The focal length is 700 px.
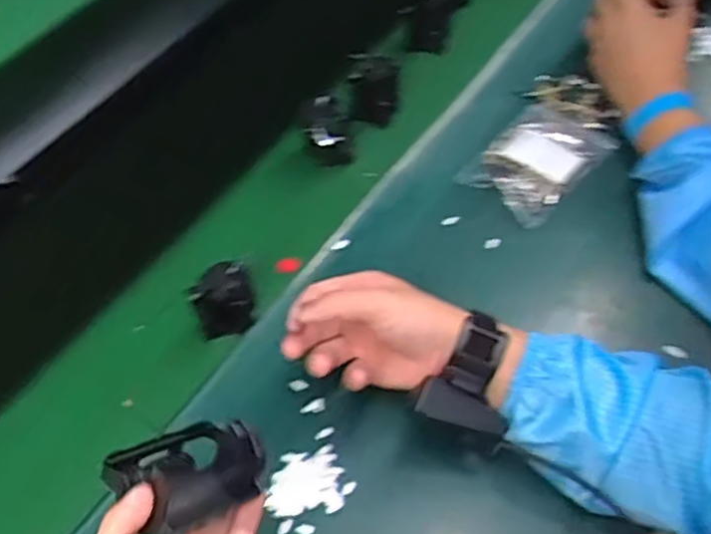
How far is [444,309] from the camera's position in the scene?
20.43 inches

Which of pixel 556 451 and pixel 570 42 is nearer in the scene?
pixel 556 451

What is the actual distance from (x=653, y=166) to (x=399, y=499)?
36.6 cm

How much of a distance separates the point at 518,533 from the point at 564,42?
0.508m

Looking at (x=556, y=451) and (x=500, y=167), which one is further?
(x=500, y=167)

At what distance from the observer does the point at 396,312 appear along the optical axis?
510mm

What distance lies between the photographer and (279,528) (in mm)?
532

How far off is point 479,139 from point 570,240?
139 mm

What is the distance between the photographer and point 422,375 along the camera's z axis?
0.523 m

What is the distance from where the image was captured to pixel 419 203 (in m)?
0.676

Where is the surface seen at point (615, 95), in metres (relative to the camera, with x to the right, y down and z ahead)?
(0.282, -0.186, 0.763)

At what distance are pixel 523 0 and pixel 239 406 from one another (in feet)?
3.327

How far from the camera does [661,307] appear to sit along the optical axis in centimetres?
60.7

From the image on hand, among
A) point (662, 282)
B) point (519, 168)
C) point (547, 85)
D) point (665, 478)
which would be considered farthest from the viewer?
point (547, 85)

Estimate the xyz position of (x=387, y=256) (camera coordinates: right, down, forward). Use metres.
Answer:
(0.030, -0.010, 0.660)

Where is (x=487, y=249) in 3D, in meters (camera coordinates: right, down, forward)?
(0.123, -0.016, 0.657)

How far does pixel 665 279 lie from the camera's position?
2.023 feet

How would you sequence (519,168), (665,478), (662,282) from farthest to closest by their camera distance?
(519,168) → (662,282) → (665,478)

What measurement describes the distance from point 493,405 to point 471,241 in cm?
19.4

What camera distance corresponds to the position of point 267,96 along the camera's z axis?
87.1cm

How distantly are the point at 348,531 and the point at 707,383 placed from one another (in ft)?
0.937

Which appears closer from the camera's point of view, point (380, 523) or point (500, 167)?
point (380, 523)

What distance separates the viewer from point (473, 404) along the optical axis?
0.504 metres
